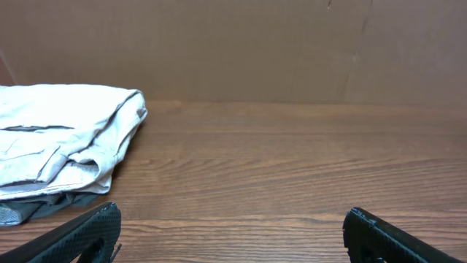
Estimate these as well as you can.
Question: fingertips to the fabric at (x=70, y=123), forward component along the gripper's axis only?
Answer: 25.0 cm

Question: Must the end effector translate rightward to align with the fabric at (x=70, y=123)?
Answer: no

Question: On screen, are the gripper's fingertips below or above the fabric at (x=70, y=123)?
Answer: below

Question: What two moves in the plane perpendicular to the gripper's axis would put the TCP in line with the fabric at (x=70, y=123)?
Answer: left by 24.5 cm, down by 7.2 cm

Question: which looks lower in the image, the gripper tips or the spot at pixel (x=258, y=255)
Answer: the spot at pixel (x=258, y=255)

